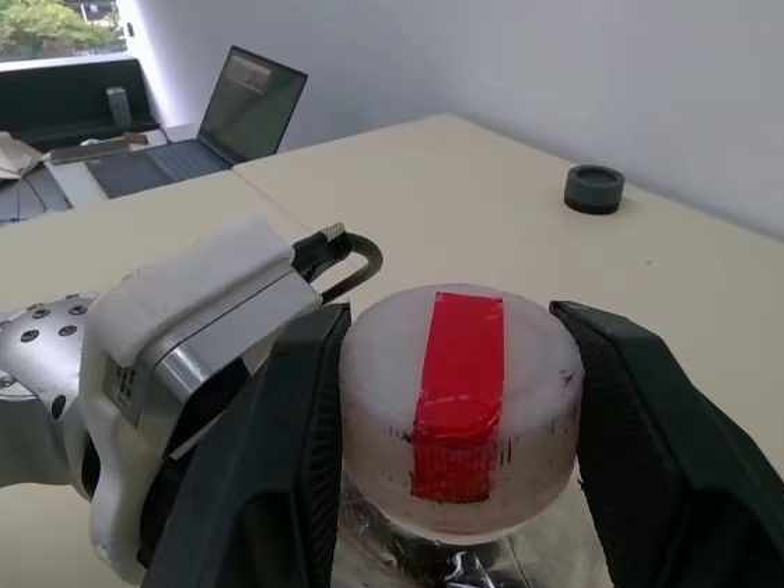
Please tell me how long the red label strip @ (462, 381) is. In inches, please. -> 1.3 inches
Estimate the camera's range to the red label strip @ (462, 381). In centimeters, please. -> 7.6 centimeters
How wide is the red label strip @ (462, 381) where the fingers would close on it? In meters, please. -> 0.011 meters
